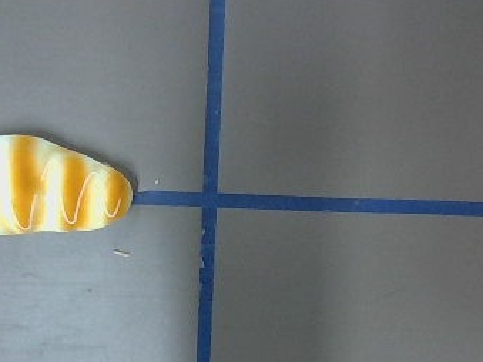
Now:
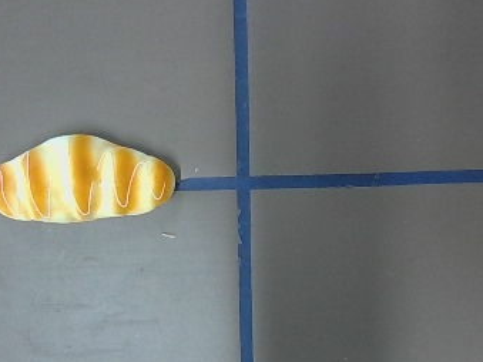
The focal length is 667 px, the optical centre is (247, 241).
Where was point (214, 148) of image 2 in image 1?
[178, 160]
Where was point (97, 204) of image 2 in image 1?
[40, 219]
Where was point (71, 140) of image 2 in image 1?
[12, 143]
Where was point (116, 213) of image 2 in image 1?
[61, 228]
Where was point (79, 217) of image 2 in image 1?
[18, 231]
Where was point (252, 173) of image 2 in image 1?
[221, 189]
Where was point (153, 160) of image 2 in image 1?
[107, 170]
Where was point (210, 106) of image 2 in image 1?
[176, 111]
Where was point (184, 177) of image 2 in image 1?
[142, 189]
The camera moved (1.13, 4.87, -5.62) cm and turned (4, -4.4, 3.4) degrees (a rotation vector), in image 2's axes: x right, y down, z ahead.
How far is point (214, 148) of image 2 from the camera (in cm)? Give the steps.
Match in image 1: (178, 160)
Lens distortion: small
Corrected for the turn = (178, 160) rotated by (-4, 4.4, -3.4) degrees = (226, 210)
Disparity in y = 210 - 148 = 62 px
Pixels from centre = 210 - 241 = -31 px
Depth = (focal length · move down - pixels from centre · move ahead) / disparity = (667 · 4.87 - (-31) · (-5.62)) / 62 = (3248.29 - 174.22) / 62 = 3074.07 / 62 = 49.6 cm
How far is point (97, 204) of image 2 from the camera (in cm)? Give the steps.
Match in image 1: (40, 219)
Lens distortion: small
Corrected for the turn = (40, 219) rotated by (-4, 4.4, -3.4) degrees = (95, 276)
Disparity in y = 276 - 204 = 72 px
Pixels from centre = 276 - 241 = 35 px
Depth = (focal length · move down - pixels from centre · move ahead) / disparity = (667 · 4.87 - 35 · (-5.62)) / 72 = (3248.29 - (-196.7)) / 72 = 3444.99 / 72 = 47.8 cm
